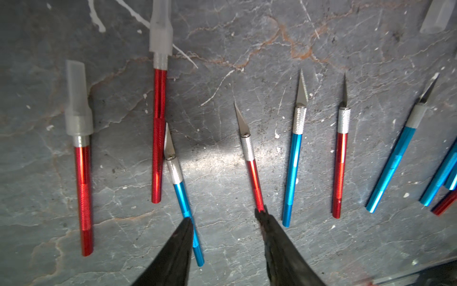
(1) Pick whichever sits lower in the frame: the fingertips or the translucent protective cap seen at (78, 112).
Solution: the fingertips
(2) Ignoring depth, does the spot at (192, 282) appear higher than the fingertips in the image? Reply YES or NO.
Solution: NO
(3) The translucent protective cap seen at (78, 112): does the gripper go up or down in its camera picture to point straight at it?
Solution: up
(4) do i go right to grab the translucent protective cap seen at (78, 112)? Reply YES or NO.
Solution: NO
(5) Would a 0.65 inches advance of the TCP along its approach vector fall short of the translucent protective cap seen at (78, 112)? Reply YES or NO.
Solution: YES
